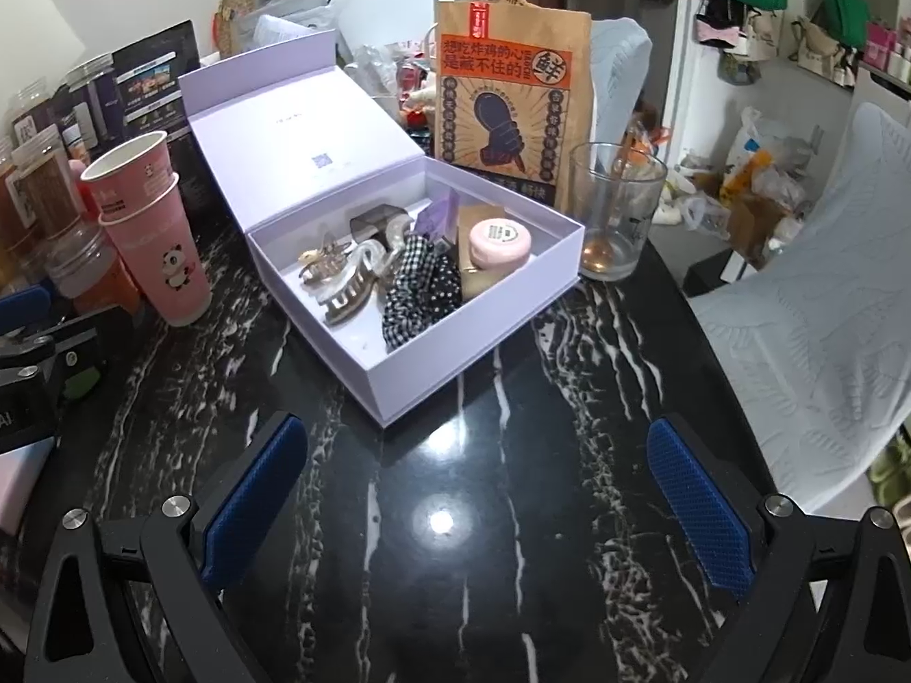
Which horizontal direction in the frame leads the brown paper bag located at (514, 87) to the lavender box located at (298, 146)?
left
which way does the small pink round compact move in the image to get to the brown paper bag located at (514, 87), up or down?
up
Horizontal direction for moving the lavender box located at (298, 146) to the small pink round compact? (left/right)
right
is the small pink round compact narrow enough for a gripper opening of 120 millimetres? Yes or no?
yes
